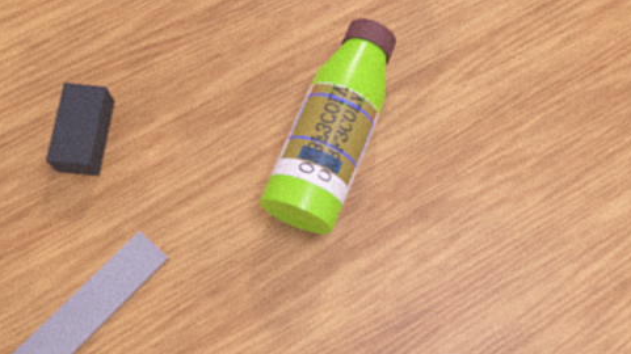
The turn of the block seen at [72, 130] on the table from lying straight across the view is 85°.
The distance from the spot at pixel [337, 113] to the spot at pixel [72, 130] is 147 mm.
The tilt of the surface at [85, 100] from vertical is 90°.
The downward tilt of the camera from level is 71°.
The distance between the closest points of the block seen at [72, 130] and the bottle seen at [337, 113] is 95 mm.
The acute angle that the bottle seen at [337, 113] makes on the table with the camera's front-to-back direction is 19°.
